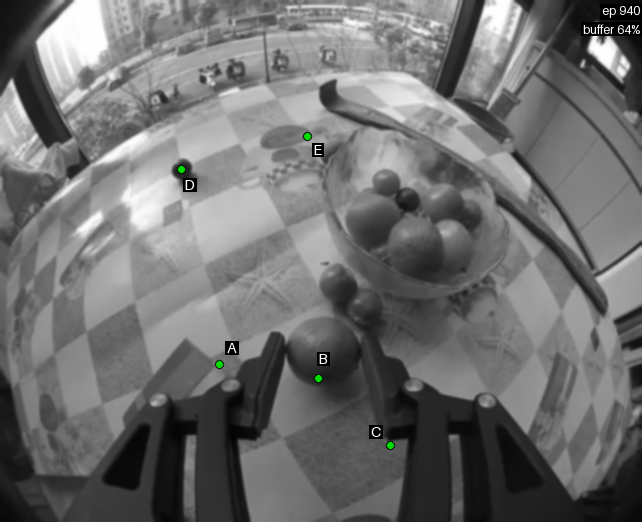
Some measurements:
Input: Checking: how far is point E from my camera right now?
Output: ~0.227 m.
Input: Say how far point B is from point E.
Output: ~0.224 m.
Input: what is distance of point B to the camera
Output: ~0.114 m.
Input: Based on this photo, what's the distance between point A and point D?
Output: ~0.176 m.
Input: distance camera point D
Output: ~0.189 m.
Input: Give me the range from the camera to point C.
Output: ~0.121 m.
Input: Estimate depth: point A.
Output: ~0.138 m.
